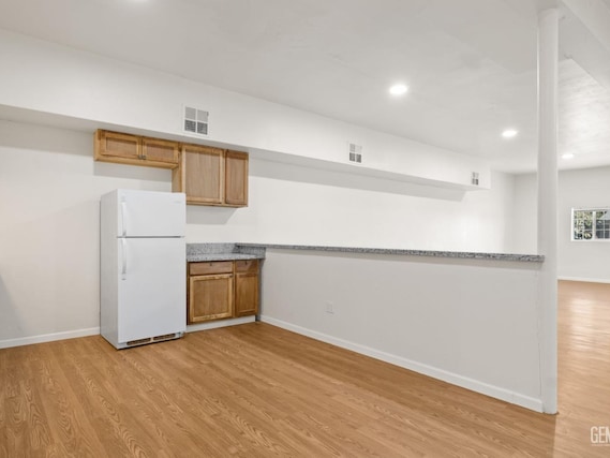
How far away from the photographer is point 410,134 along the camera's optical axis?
683cm

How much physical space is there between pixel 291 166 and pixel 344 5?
10.5 ft

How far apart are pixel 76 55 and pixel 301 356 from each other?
3.59 metres

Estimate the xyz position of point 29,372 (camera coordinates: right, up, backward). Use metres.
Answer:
(-2.25, -1.17, -3.08)

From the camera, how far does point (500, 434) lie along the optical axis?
2.28 meters

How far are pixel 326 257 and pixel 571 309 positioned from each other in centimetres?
434

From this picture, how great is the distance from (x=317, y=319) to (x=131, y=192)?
2337 millimetres

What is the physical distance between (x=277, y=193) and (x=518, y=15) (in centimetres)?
370

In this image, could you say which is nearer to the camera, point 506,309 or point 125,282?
point 506,309

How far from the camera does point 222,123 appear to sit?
15.3 ft

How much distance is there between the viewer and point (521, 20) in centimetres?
302

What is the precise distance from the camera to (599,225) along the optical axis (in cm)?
953

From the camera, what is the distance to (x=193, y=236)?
4.97 metres

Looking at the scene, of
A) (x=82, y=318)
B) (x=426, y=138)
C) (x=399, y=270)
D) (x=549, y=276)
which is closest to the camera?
(x=549, y=276)

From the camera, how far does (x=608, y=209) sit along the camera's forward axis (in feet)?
30.9

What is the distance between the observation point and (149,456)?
199cm

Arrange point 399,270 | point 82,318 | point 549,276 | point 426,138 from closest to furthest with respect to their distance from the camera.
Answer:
point 549,276 < point 399,270 < point 82,318 < point 426,138

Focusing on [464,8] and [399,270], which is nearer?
[464,8]

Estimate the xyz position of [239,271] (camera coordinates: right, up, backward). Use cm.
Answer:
(-82, -53, -483)

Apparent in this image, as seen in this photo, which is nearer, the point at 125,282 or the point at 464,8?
the point at 464,8

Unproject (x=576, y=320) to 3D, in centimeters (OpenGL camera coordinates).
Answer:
(360, -121, -533)

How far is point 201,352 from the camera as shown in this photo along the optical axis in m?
3.71

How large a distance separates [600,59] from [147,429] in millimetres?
4383
